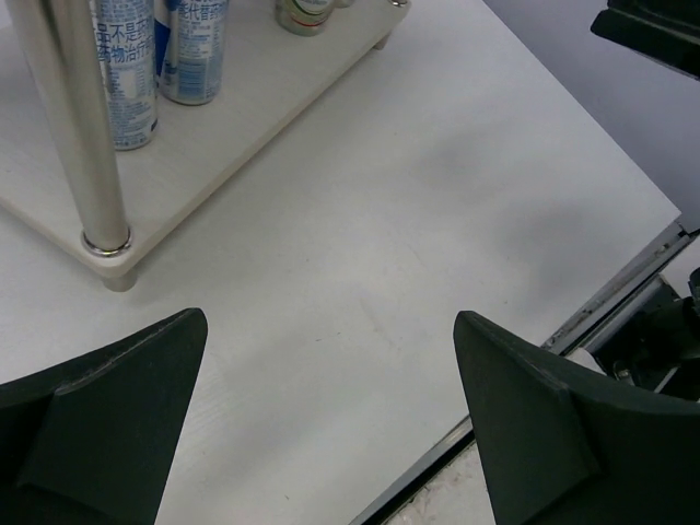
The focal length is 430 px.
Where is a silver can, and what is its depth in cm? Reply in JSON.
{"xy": [193, 66], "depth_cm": 30.8}
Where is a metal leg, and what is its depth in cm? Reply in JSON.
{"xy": [51, 27], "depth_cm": 13.8}
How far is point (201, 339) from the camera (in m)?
0.15
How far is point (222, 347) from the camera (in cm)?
32.7
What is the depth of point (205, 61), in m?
0.31
